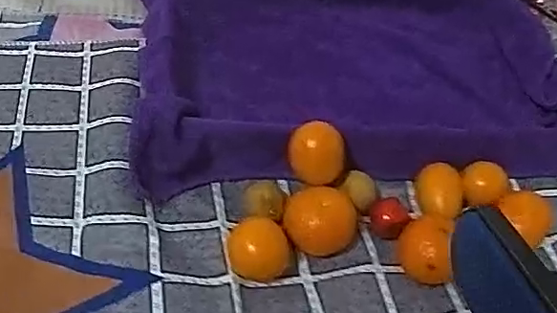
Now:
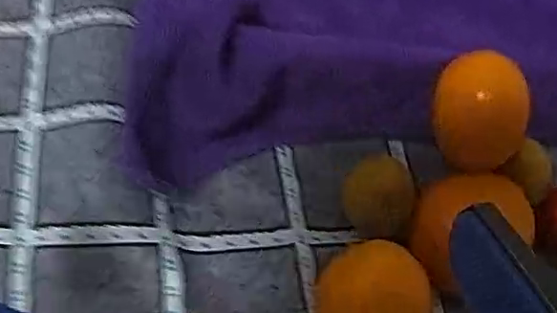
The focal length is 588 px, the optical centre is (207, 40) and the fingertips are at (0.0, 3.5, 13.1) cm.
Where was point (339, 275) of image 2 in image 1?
[235, 232]
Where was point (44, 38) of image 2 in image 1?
[85, 131]
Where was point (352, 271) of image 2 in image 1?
[242, 234]
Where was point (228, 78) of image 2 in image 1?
[179, 144]
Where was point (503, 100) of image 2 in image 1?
[325, 146]
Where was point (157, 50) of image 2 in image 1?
[142, 132]
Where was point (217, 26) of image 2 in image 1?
[171, 117]
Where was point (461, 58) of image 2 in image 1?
[303, 126]
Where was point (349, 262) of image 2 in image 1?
[241, 230]
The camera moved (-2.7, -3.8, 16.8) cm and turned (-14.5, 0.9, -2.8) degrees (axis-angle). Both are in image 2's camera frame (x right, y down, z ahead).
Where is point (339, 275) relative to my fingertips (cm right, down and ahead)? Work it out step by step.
In image 1: (235, 232)
Lens distortion: noticeable, but triangulation still works here
Without the rotation = (235, 232) rotated by (14.5, -0.9, 2.8) degrees = (219, 78)
Disparity in y = 78 − 275 = -197 px
Pixels from centre = 78 − 40 = 38 px
Depth = (focal length × move down − pixels from centre × move ahead) ÷ disparity = (588 × (-3.8) − 38 × 16.8) ÷ (-197) = (-2234.4 − 638.4) ÷ (-197) = -2872.8 ÷ (-197) = 14.6 cm
Right of the camera ≈ 3.5 cm
Down from the camera ≈ 6.3 cm
Offset = (right, down, depth) − fingertips = (3.5, 6.3, 14.6) − (0.0, 3.5, 13.1) = (3.5, 2.8, 1.5) cm
If I closed now, would that point be between the fingertips? no
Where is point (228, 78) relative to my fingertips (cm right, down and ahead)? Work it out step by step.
In image 1: (179, 144)
Lens distortion: small
Without the rotation = (179, 144) rotated by (14.5, -0.9, 2.8) degrees = (169, -8)
Disparity in y = -8 − 78 = -86 px
Pixels from centre = -8 − 40 = -48 px
Depth = (focal length × move down − pixels from centre × move ahead) ÷ disparity = (588 × (-3.8) − (-48) × 16.8) ÷ (-86) = (-2234.4 − (-806.4)) ÷ (-86) = -1428 ÷ (-86) = 16.6 cm
Right of the camera = (x − centre x) × depth ÷ focal length = (228 − 207) × 16.6 ÷ 588 = 0.6 cm
Down from the camera = (y − centre y) × depth ÷ focal length = (78 − 40) × 16.6 ÷ 588 = 1.1 cm
Offset = (right, down, depth) − fingertips = (0.6, 1.1, 16.6) − (0.0, 3.5, 13.1) = (0.6, -2.4, 3.5) cm
If I closed now, would that point be between the fingertips? no
